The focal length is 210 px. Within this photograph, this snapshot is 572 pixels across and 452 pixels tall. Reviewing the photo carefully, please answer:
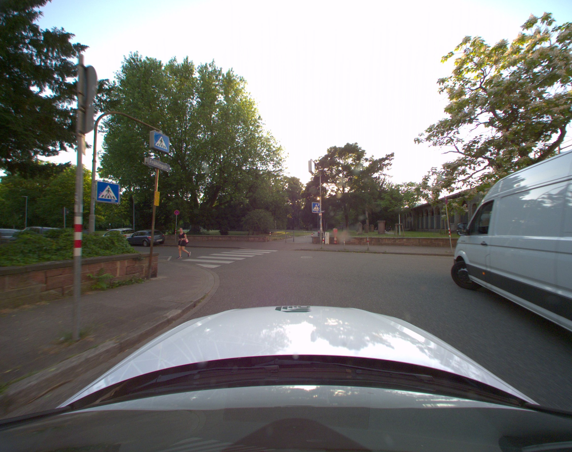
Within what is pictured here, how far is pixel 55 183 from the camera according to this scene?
33730mm

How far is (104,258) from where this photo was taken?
5.05 meters

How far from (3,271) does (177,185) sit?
19578 mm

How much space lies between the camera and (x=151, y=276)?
6.00 metres

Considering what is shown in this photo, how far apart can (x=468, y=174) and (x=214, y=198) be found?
24.5 meters

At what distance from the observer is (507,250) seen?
3.55 m

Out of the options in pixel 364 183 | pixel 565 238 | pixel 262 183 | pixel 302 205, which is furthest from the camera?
pixel 302 205

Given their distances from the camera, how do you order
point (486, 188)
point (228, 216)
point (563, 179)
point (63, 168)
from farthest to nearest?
1. point (228, 216)
2. point (63, 168)
3. point (486, 188)
4. point (563, 179)

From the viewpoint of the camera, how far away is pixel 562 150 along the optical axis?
277cm

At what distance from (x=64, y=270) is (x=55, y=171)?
14305 mm

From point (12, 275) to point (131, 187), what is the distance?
1027 inches

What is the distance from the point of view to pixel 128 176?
76.5 feet

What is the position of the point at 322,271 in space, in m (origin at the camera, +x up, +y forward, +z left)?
(-1.50, 6.99, -1.07)

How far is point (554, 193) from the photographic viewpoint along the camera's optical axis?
2764mm

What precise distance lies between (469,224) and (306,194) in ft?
96.0

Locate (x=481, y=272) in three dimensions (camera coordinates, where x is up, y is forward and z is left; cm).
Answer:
(-97, 440, -393)

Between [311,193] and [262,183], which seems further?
[311,193]

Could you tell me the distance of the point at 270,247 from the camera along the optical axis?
16.1 metres

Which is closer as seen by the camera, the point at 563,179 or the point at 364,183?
the point at 563,179

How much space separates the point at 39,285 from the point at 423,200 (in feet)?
57.8

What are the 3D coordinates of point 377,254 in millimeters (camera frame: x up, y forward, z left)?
(-1538, 11252, -4582)

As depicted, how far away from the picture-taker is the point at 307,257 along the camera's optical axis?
33.9 ft

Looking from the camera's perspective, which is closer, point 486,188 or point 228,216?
point 486,188
